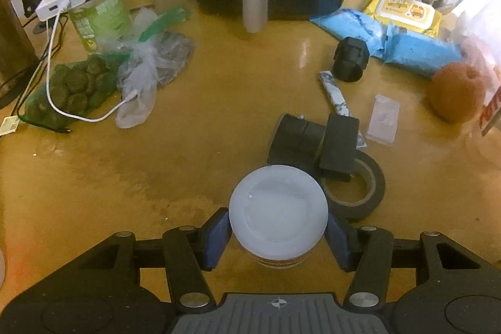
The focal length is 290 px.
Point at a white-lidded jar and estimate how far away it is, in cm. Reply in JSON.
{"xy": [278, 206], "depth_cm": 15.3}
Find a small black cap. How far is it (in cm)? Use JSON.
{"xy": [351, 60], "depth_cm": 32.8}
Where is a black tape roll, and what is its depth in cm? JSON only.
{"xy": [358, 187], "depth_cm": 27.1}
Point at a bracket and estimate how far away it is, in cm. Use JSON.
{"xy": [312, 139], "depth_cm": 24.0}
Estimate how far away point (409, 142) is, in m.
0.31
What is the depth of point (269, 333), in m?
0.05
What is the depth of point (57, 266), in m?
0.21
